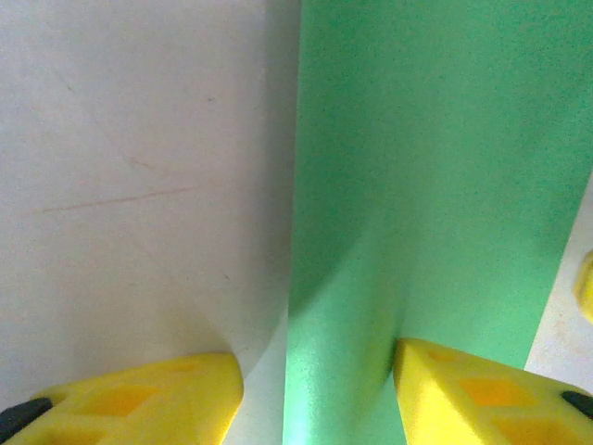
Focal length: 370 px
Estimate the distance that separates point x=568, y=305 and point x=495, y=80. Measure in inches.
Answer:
3.4in
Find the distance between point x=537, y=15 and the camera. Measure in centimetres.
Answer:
7.4cm
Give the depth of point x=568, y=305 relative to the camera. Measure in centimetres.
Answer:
11.9cm
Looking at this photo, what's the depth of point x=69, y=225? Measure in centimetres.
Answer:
6.4cm
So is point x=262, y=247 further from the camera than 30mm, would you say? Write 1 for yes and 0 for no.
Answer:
1
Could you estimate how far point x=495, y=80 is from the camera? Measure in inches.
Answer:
3.0in
